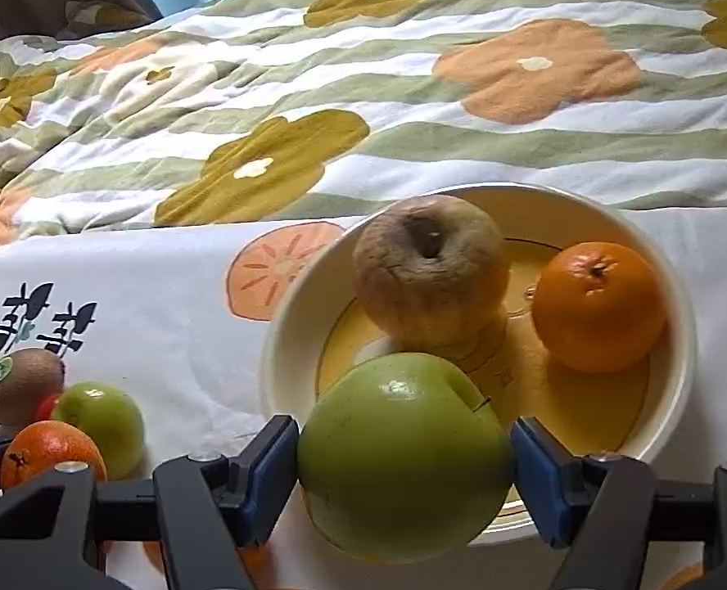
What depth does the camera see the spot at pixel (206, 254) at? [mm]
That's 408 mm.
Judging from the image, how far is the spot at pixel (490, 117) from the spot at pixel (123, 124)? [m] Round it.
Best guess: 0.66 m.
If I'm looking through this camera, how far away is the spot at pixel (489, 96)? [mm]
748 mm from the camera.
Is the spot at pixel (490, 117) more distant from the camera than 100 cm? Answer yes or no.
no
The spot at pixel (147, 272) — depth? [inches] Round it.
16 in, roughly.
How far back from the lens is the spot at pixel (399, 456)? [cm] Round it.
It's about 11 cm away.
